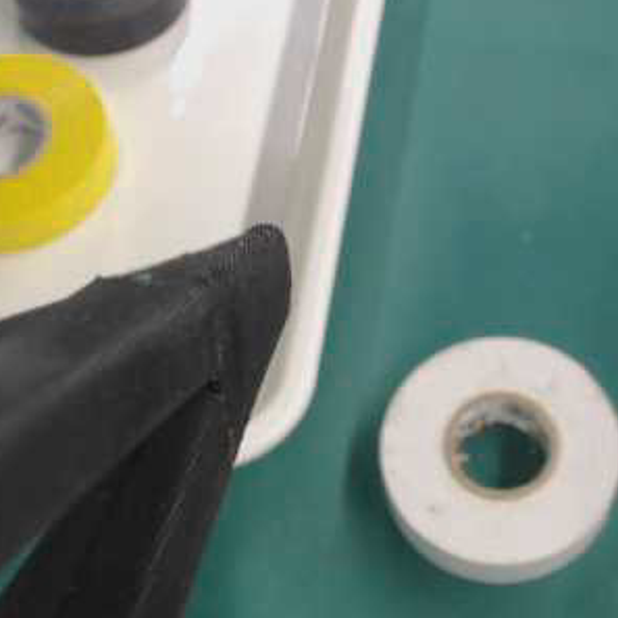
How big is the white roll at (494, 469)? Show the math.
Actual size ≈ 7.8 cm
Opposite edges: (460, 574), (537, 343)
Apparent size = sqrt((537 - 460)^2 + (574 - 343)^2) = 243 px
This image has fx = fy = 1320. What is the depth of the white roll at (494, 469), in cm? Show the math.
Depth = focal length * actual size / apparent size = 1320 * 7.8 / 243 = 42.4 cm
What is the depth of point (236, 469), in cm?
42.4
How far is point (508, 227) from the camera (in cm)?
47.8
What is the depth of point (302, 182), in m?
0.468
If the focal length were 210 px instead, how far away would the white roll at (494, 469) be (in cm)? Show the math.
Depth = focal length * actual size / apparent size = 210 * 7.8 / 243 = 6.7 cm
